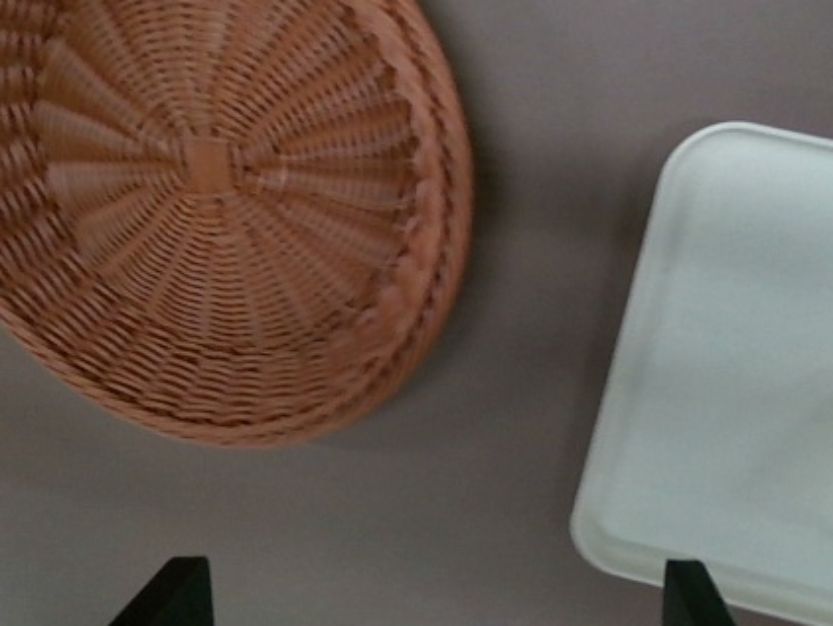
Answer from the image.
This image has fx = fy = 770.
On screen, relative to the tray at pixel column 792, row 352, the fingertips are lower.
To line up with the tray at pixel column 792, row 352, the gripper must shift right.
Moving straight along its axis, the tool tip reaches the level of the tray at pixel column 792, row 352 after 0.235m.
